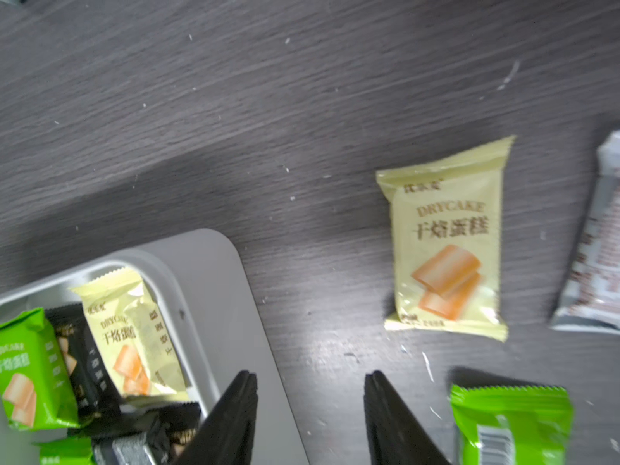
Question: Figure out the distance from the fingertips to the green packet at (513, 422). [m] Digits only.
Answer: 0.107

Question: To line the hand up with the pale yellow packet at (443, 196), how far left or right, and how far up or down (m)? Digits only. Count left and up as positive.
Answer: [-0.054, 0.051]

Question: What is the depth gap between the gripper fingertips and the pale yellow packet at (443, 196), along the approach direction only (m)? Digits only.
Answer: 0.046

